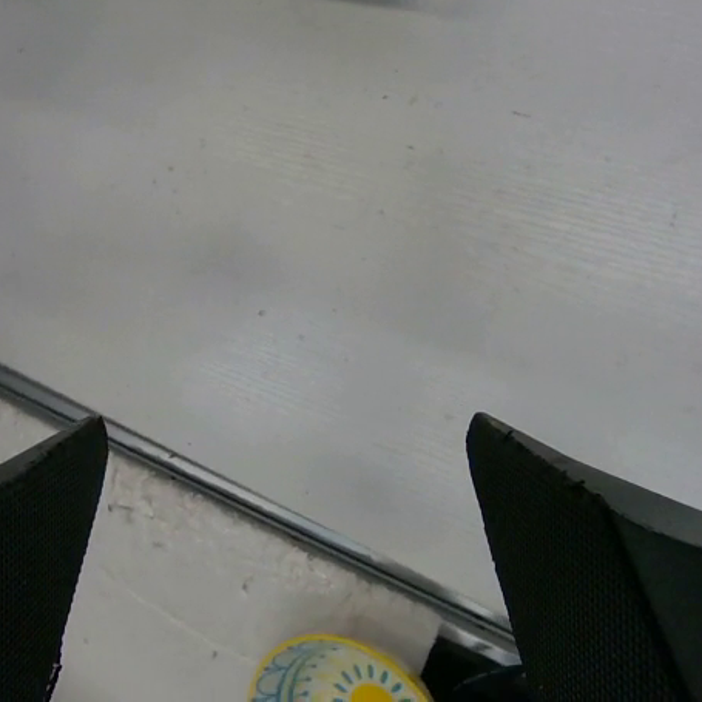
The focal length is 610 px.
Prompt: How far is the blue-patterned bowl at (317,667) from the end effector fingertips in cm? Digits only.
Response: 30.0

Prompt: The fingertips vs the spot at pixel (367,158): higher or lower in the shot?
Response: lower

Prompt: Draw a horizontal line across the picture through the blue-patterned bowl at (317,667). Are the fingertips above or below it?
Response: above

